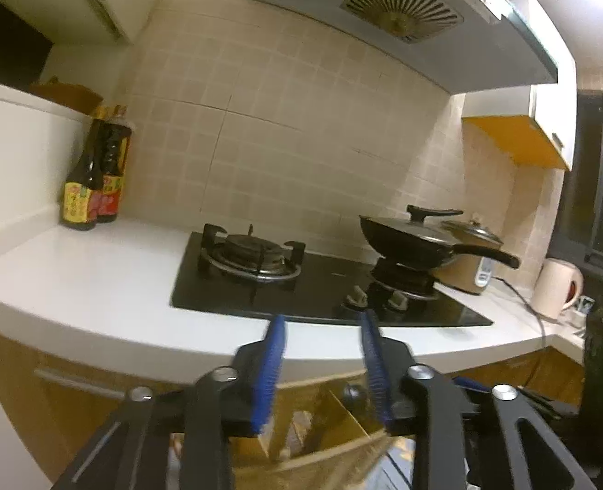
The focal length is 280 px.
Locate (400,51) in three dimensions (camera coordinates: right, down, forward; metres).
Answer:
(0.337, -0.698, 0.797)

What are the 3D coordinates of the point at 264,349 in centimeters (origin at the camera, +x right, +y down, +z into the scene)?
(-1.3, 3.7, 9.5)

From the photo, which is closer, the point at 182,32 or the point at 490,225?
the point at 182,32

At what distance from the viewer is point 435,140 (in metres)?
0.986

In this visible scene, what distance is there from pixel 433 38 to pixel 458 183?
64.0 centimetres

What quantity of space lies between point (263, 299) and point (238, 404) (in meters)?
0.382

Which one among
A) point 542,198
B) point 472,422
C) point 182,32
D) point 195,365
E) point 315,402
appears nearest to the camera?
point 472,422

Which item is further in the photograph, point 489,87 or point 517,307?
point 517,307

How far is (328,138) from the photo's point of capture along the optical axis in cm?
86.5

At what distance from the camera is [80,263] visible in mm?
359

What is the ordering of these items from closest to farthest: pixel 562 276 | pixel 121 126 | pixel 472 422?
1. pixel 472 422
2. pixel 121 126
3. pixel 562 276

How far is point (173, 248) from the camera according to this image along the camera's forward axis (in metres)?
0.573

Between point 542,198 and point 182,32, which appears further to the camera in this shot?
point 542,198

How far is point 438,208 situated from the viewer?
3.517 feet

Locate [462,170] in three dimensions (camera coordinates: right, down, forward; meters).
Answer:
(0.698, -0.331, 1.067)

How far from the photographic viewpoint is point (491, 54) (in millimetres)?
577

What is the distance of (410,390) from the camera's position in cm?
7.1

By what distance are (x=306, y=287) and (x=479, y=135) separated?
1118mm

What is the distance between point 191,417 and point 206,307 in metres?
0.325

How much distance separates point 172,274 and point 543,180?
1.617 m

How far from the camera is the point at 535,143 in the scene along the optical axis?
847mm

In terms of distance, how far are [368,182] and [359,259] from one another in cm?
27.8

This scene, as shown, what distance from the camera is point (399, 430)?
2.46 inches
